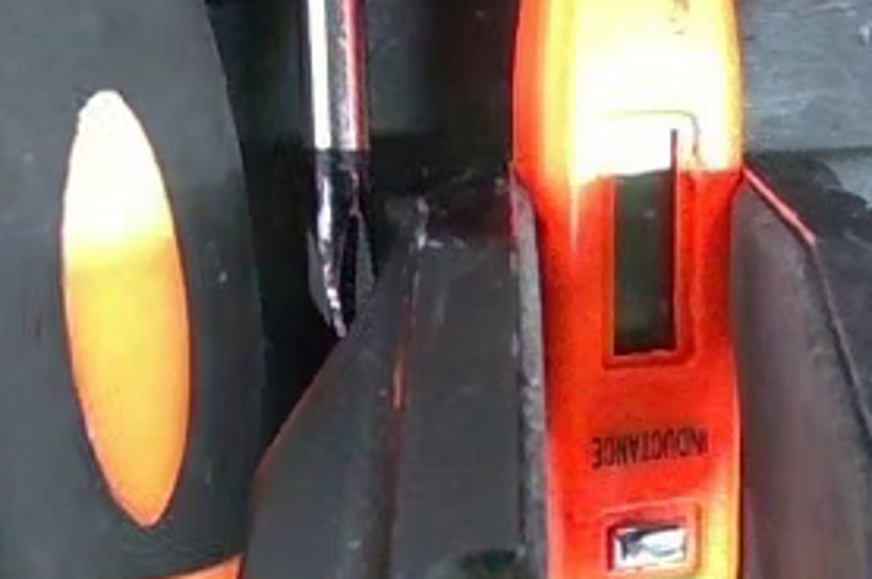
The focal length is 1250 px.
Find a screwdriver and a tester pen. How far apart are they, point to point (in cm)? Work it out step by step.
Screwdriver: at (77, 325), depth ≈ 8.8 cm
Tester pen: at (621, 136), depth ≈ 9.1 cm
Difference across the image ≈ 4.1 cm
Depth difference = 9.1 - 8.8 = 0.3 cm
Total distance = √(difference across the image² + depth difference²) = √(4.1² + 0.3²) = 4.1 cm
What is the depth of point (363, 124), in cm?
10.1
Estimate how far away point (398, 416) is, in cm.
6.8
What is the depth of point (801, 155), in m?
0.119
